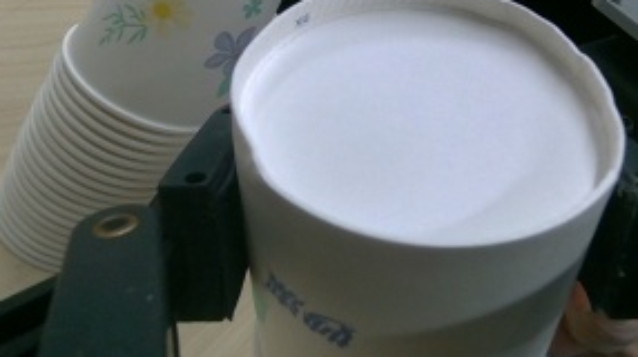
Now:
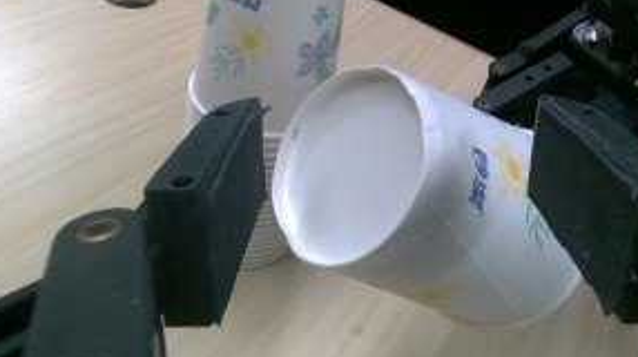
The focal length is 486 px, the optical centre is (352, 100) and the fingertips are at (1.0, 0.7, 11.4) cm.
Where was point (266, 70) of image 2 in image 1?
[171, 47]
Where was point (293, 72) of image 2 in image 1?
[201, 60]
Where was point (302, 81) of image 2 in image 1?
[207, 73]
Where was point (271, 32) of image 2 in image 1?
[191, 7]
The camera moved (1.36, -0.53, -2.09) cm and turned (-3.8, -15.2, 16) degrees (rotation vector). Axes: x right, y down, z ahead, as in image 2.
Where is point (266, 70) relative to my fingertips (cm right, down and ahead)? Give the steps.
Same point in image 1: (171, 47)
Lens distortion: small
With the camera's turn undone = (171, 47) rotated by (3.8, 15.2, -16) degrees = (294, 51)
Parallax in x = 294 - 266 = 28 px
Pixels from centre = 294 - 352 = -58 px
Depth = (focal length * move right - pixels from centre * move ahead) / parallax = (486 * 1.36 - (-58) * (-2.09)) / 28 = (660.96 - 121.22) / 28 = 539.74 / 28 = 19.3 cm
Right of the camera = (x - centre x) * depth / focal length = (266 - 352) * 19.3 / 486 = -3.4 cm
Down from the camera = (y - centre y) * depth / focal length = (70 - 100) * 19.3 / 486 = -1.2 cm
Offset = (right, down, depth) - fingertips = (-3.4, -1.2, 19.3) - (1.0, 0.7, 11.4) = (-4.4, -1.9, 7.9) cm
If I closed now, would that point be between the fingertips? no
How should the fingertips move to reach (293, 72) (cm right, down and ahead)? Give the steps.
Same point in image 1: (201, 60)
Lens distortion: small
With the camera's turn undone = (201, 60) rotated by (3.8, 15.2, -16) degrees = (323, 54)
Parallax in x = 323 - 293 = 30 px
Pixels from centre = 323 - 352 = -29 px
Depth = (focal length * move right - pixels from centre * move ahead) / parallax = (486 * 1.36 - (-29) * (-2.09)) / 30 = (660.96 - 60.61) / 30 = 600.35 / 30 = 20.0 cm
Right of the camera = (x - centre x) * depth / focal length = (293 - 352) * 20.0 / 486 = -2.4 cm
Down from the camera = (y - centre y) * depth / focal length = (72 - 100) * 20.0 / 486 = -1.2 cm
Offset = (right, down, depth) - fingertips = (-2.4, -1.2, 20.0) - (1.0, 0.7, 11.4) = (-3.4, -1.9, 8.6) cm
If I closed now, would that point be between the fingertips? no
